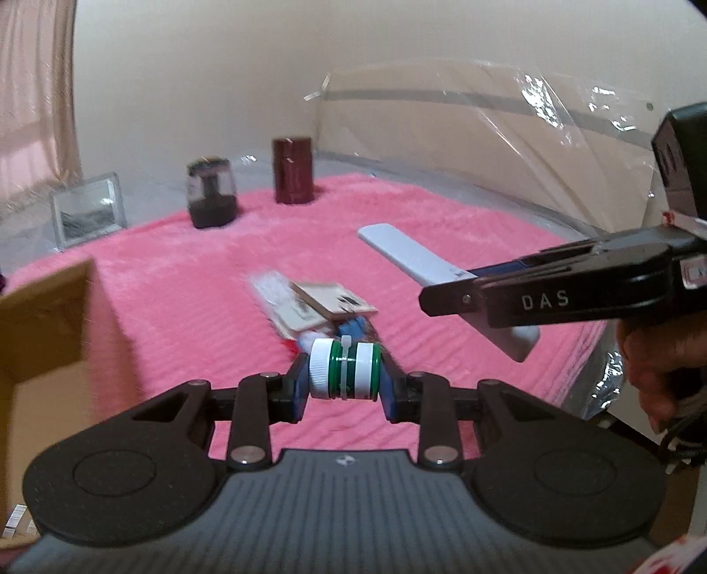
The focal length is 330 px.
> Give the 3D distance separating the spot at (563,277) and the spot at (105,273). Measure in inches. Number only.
26.7
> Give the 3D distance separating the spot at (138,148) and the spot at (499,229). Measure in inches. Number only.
54.4
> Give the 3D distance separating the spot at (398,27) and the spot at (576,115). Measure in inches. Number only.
34.5
